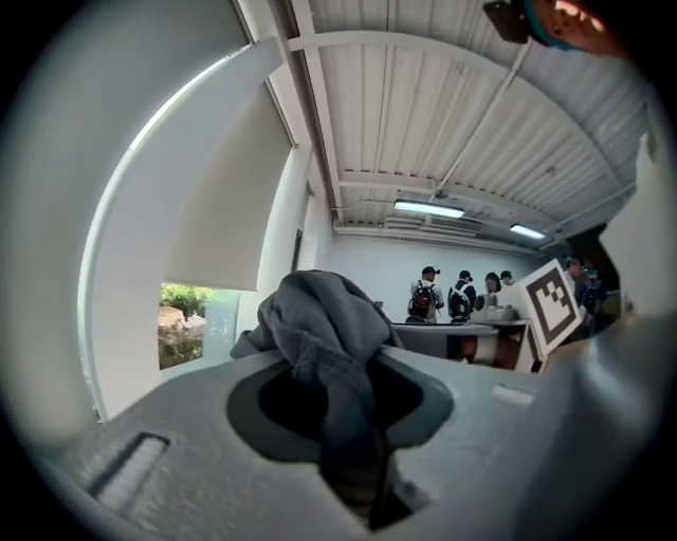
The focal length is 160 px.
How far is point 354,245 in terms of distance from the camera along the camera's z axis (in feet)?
11.70

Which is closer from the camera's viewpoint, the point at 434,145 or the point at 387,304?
the point at 434,145

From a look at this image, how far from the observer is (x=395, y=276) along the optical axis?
3.37m

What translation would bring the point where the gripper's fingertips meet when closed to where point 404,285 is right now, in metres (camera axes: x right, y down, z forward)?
(1.443, 0.390, 3.197)

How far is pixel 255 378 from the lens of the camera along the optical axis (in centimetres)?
6.1

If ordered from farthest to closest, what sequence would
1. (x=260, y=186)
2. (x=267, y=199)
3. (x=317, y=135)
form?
(x=317, y=135), (x=267, y=199), (x=260, y=186)

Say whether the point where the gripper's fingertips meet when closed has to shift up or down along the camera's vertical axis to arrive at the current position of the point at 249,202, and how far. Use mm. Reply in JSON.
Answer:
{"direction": "up", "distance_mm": 462}

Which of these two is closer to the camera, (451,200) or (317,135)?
(317,135)

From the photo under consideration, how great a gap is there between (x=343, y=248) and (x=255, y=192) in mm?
2692

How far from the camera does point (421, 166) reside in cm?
179.9

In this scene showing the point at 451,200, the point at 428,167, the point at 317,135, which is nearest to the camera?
the point at 317,135

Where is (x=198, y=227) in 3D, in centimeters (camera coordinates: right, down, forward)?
(-62.6, -17.0, 57.5)

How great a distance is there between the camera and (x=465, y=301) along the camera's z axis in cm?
197.9

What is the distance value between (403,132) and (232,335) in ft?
8.42

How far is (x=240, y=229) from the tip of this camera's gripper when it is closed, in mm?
1013

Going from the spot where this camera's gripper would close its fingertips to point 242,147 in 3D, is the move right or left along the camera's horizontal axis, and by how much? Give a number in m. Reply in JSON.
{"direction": "left", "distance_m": 0.569}

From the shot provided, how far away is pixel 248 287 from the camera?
101.0 centimetres

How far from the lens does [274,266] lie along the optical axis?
1.15 meters

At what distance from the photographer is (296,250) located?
6.747 ft

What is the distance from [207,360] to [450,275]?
167.60 inches

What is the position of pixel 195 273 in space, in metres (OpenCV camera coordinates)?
(-0.644, 0.035, 0.582)

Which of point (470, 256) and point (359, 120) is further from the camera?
point (470, 256)

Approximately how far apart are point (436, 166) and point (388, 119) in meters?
0.94

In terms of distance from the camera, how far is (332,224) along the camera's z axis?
323.6cm

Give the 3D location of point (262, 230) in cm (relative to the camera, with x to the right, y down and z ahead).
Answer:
(-56.6, -26.3, 113.2)

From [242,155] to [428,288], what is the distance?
2.43 metres

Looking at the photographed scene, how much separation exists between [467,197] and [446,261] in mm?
1805
